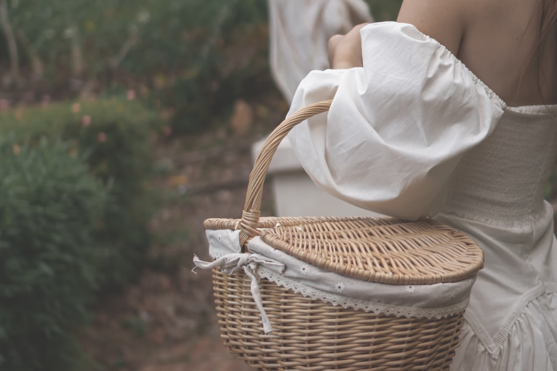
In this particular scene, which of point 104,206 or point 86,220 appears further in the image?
point 104,206

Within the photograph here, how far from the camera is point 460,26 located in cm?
151

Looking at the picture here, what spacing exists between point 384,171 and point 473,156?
0.31m

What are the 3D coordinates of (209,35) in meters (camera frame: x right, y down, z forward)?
(-0.89, -1.93, 8.48)

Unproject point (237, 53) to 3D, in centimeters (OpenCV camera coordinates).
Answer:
(-55, -175, 873)

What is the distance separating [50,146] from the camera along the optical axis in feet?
13.5

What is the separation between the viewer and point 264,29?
28.5ft

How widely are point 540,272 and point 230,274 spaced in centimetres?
83

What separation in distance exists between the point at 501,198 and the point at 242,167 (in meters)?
6.03

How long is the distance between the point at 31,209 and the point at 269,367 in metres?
2.01

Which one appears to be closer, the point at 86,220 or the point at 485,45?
the point at 485,45

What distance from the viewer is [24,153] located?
344 centimetres

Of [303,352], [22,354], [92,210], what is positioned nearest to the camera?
[303,352]

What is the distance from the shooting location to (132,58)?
28.6ft

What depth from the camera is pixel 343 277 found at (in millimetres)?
1322

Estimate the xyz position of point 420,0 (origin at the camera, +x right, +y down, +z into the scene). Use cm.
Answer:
(33, -43, 152)

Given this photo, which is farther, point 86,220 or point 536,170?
point 86,220

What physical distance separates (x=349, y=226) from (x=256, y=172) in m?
0.28

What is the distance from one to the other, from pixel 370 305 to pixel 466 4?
71 cm

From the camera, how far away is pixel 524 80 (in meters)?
1.59

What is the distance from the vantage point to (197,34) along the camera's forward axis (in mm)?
8539

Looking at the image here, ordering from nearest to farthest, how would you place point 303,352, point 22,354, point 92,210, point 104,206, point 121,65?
point 303,352
point 22,354
point 92,210
point 104,206
point 121,65

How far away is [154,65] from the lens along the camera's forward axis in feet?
28.3
